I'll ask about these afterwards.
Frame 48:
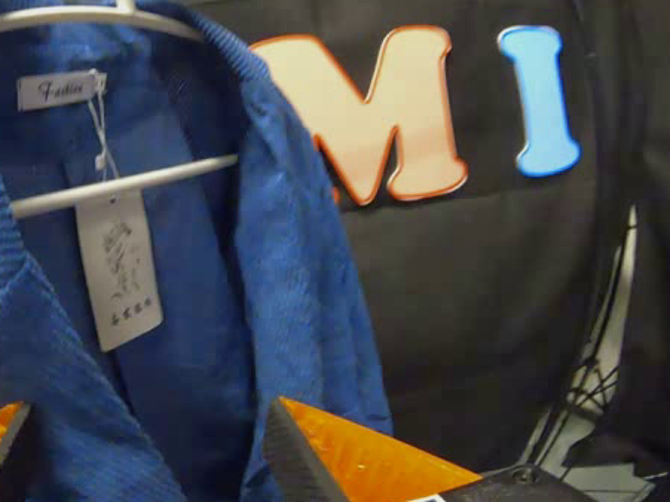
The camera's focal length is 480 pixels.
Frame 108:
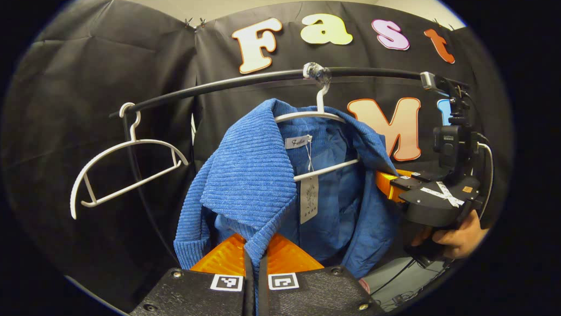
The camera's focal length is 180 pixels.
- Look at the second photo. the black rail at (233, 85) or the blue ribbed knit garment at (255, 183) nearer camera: The blue ribbed knit garment
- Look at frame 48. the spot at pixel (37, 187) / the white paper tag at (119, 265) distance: 6.3 centimeters
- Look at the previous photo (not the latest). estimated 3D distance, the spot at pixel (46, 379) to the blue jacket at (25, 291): 3.3 centimeters
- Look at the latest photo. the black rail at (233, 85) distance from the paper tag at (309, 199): 24.1 centimeters
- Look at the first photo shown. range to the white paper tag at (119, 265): 21.7 centimeters
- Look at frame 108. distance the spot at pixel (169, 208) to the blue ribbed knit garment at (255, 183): 81.1 centimeters
